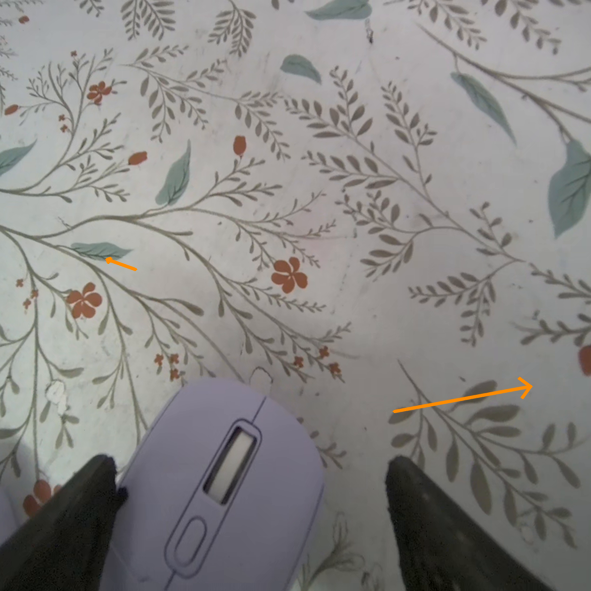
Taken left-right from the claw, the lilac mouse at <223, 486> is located 0.3 inches left.
